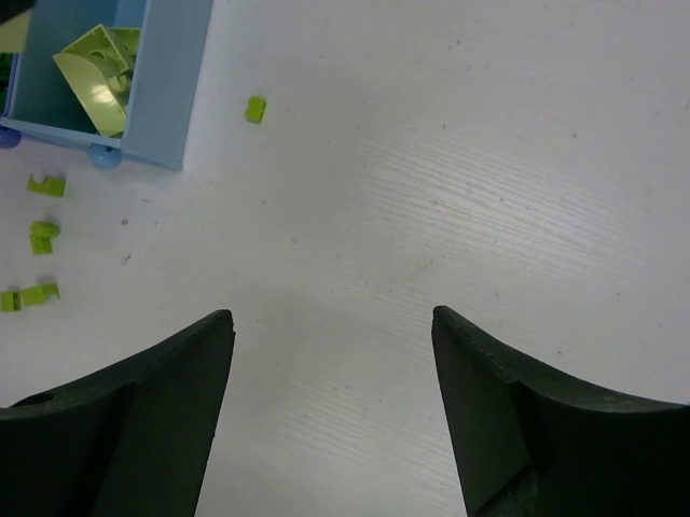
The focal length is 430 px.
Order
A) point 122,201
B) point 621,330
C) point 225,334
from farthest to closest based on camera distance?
1. point 122,201
2. point 621,330
3. point 225,334

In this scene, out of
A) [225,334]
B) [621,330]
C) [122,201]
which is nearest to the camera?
[225,334]

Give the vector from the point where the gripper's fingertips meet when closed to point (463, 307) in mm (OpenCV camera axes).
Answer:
(85, 12, 144)

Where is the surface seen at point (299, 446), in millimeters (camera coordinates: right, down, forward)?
(-34, 133, 305)

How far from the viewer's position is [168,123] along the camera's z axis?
27.9 centimetres

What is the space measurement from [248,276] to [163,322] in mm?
73

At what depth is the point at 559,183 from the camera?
11.29 inches

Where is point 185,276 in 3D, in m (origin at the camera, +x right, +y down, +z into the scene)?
(-0.118, 0.011, 0.311)

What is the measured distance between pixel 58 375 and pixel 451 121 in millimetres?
345

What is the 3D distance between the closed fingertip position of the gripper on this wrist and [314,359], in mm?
163

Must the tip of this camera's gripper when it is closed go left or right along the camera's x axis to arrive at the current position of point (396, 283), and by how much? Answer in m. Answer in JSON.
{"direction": "right", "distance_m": 0.039}

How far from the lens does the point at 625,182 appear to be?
283 millimetres

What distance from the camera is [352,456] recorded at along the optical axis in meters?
0.30

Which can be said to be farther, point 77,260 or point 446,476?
point 77,260

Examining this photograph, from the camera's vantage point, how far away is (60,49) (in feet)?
0.88

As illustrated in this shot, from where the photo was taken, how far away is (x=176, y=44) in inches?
10.60

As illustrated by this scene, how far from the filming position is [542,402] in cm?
6.7

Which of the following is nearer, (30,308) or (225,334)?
(225,334)

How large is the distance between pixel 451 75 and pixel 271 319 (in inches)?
8.33

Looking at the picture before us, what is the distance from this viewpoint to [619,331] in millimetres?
285

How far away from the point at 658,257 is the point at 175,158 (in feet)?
1.10

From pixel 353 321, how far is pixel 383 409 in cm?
6.6

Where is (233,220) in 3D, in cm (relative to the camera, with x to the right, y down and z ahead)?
(-8.2, -3.0, 30.7)

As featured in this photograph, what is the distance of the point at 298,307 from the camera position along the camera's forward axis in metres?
0.30

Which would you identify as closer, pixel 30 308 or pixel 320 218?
pixel 320 218

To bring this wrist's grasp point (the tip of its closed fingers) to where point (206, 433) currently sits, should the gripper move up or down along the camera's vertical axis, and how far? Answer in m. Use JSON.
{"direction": "down", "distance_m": 0.029}
